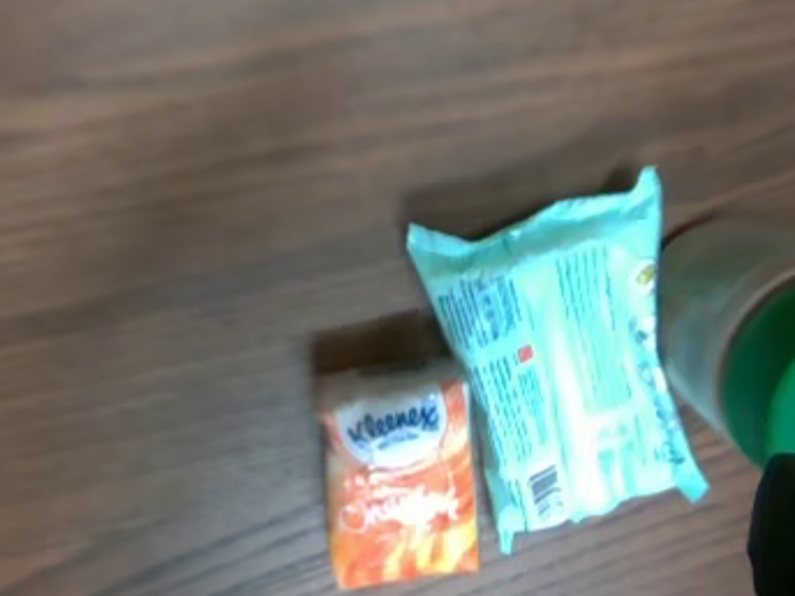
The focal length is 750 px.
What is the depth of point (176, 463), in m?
0.27
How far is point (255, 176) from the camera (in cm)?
25.0
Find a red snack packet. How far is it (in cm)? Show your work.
Location: (396, 416)
Opposite edges: (391, 374), (407, 579)
Span in pixels = √((407 − 391)² + (579 − 374)²) = 206 px
True span ≈ 7.3 cm
Depth = focal length × true span ÷ span in pixels = 750 × 7.3 ÷ 206 = 26.6 cm
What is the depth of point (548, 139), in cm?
25.3
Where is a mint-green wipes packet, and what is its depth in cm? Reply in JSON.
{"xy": [539, 289], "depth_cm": 23.8}
